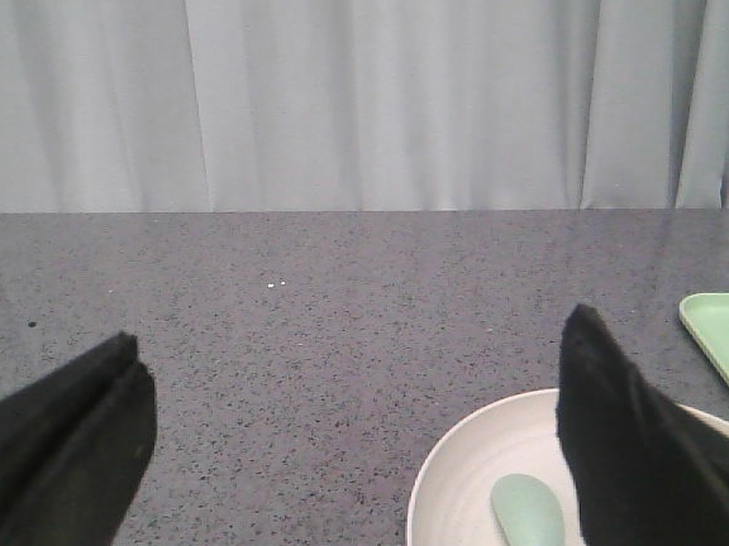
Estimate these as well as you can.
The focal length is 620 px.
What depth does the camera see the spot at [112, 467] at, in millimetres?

The camera is 87 millimetres from the spot at [112, 467].

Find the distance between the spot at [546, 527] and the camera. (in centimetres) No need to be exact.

32 centimetres from the camera.

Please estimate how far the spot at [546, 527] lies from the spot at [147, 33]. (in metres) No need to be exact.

It comes to 0.61 metres.

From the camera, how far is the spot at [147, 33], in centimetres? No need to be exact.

The spot at [147, 33] sits about 66 centimetres away.

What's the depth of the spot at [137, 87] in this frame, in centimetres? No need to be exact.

I'd say 69 centimetres.

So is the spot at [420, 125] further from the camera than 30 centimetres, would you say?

Yes

